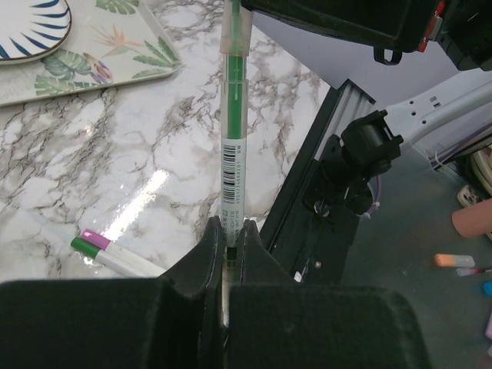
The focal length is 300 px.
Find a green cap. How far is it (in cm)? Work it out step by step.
Location: (89, 250)
Edges: (72, 240), (96, 254)
Size in pixels = √((96 − 72)² + (254 − 240)²) = 28 px
Actual size ≈ 3.0 cm
Depth = focal length × actual size / size in pixels = 300 × 3.0 / 28 = 32.1 cm
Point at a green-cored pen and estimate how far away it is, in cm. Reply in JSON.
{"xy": [238, 19], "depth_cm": 9.4}
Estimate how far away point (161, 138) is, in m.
0.443
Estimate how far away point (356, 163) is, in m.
0.472
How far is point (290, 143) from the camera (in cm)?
55.9
